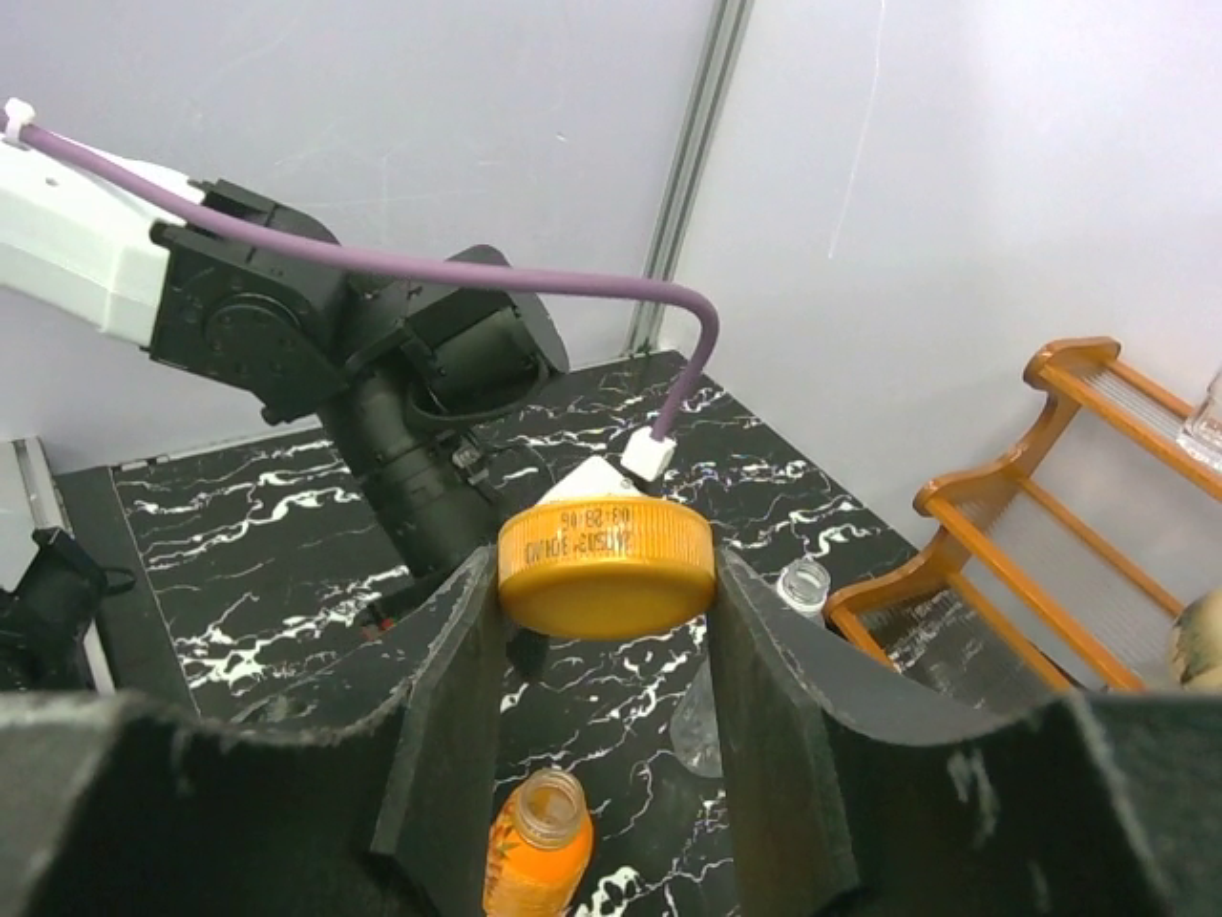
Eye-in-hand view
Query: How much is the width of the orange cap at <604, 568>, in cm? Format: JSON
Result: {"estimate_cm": 3.6}
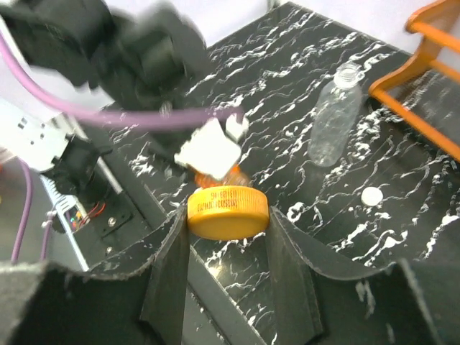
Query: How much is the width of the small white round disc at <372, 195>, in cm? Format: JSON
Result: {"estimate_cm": 3.7}
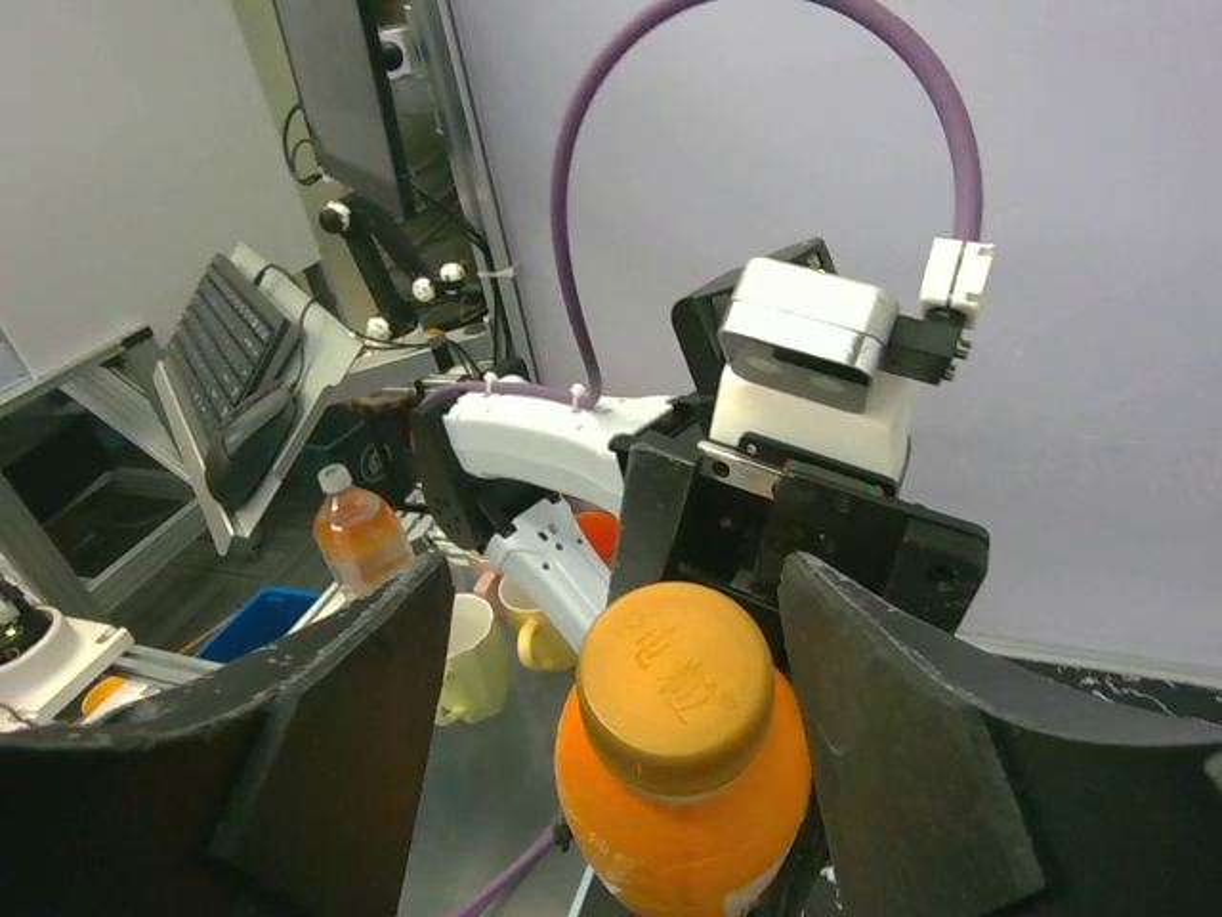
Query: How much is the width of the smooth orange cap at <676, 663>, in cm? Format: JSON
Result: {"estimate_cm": 3.7}
